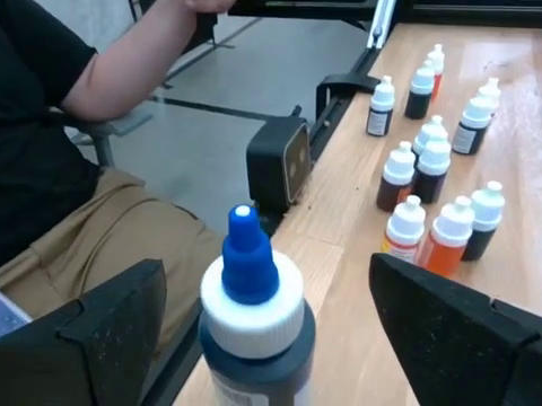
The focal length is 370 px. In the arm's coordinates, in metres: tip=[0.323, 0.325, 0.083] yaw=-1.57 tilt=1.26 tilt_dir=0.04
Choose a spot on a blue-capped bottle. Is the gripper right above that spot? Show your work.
Blue-capped bottle: at (256, 319)
Where the gripper would land: (285, 399)
Error right in the picture ≈ -0.004 m
Error up in the picture ≈ -0.021 m (measured parallel to the ground, though from here the point appears above the landing spot)
Picture right, in the arm's axes = (cos(yaw), sin(yaw)) = (cos(-1.57), sin(-1.57)) = (0.001, -1.000)
Picture up, in the arm's axes = (-sin(yaw), cos(yaw)) = (1.000, 0.001)
Move = error right × picture right + error up × picture up = -0.004 × (0.001, -1.000) + (-0.021) × (1.000, 0.001) = (-0.021, 0.004) m
New position = tip + move = (0.323, 0.325) + (-0.021, 0.004) = (0.302, 0.329) m
Length of the move = √((-0.021)² + 0.004²) = 0.021 m
Lined up (within 0.02 m)? 0.021 ≥ 0.02, so no
